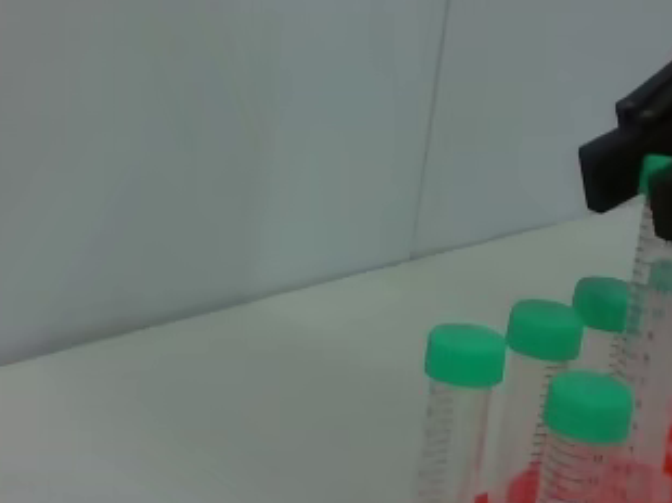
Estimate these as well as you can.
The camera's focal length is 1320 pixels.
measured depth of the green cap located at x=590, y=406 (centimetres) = 32.3
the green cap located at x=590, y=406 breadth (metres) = 0.021
